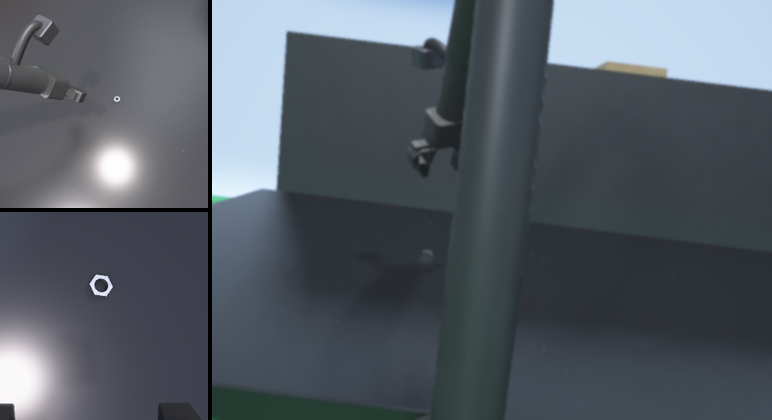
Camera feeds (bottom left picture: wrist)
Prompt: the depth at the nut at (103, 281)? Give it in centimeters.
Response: 28.0 centimeters.

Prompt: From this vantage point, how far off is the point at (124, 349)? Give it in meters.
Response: 0.279 meters.

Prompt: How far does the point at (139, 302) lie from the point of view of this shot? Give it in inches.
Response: 11.3 inches.

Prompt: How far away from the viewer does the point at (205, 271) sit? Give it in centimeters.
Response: 30.5 centimeters.

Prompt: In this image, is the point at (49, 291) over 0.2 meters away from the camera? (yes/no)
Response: Yes.

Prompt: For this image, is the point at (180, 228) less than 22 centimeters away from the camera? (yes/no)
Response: No.

